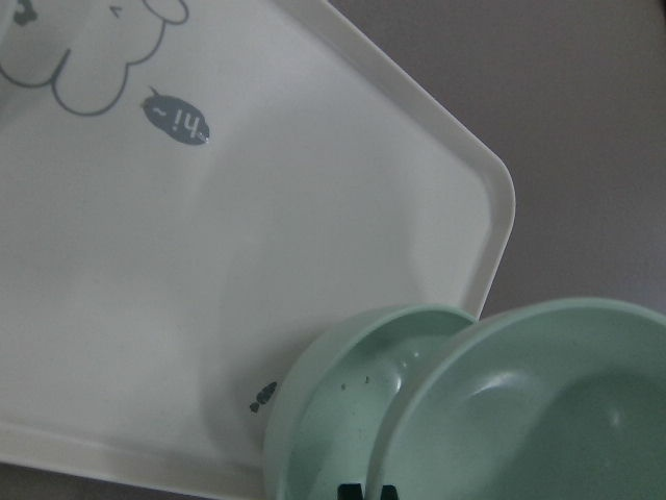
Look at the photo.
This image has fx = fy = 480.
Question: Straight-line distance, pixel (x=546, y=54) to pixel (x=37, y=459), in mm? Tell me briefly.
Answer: About 363 mm.

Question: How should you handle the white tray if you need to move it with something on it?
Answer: I should keep it level and move it slowly so that nothing on it slides or tips over.

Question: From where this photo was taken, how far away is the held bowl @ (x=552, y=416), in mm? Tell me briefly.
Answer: 206 mm or so.

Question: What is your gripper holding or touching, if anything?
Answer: My gripper appears to be holding the rim of a bowl at the lower right.

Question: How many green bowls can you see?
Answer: I can see two green bowls.

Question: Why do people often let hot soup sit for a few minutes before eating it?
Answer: They let it cool so that it doesn't burn their mouth.

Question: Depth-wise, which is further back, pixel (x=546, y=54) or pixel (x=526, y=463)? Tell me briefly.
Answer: Pixel (x=546, y=54).

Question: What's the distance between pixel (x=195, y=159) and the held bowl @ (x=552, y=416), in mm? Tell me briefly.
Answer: Estimated: 187 mm.

